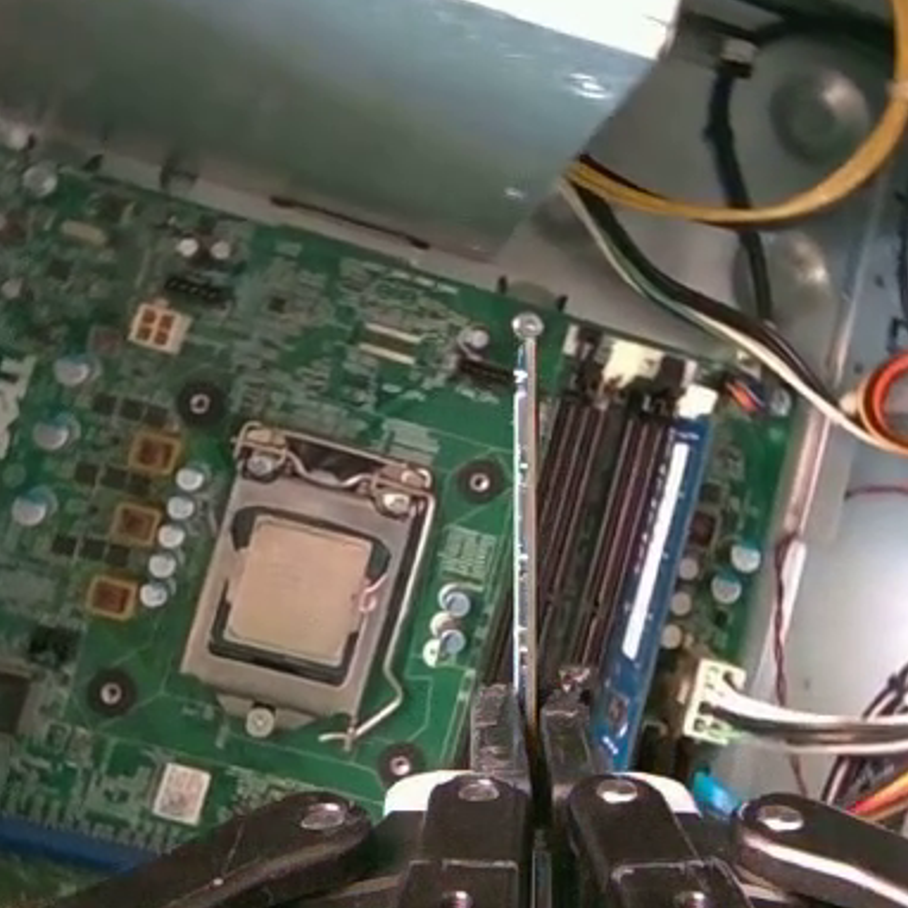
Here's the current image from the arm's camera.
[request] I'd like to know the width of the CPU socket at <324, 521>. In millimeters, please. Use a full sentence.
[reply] The CPU socket at <324, 521> is roughly 49 mm across.
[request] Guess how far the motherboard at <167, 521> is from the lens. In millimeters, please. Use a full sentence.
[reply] The distance from the camera to the motherboard at <167, 521> is 239 mm.
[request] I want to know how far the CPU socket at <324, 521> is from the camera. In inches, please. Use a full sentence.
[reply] From the lens, the CPU socket at <324, 521> is about 9.4 in away.
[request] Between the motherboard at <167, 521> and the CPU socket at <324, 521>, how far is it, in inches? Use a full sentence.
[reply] The CPU socket at <324, 521> and the motherboard at <167, 521> sit about 1.6 in from each other.
